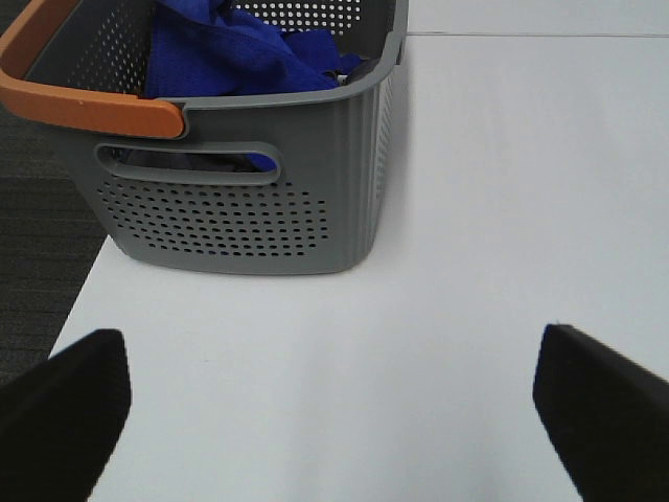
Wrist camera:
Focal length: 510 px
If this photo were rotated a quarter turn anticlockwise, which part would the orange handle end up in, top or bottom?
bottom
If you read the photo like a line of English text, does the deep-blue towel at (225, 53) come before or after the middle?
before
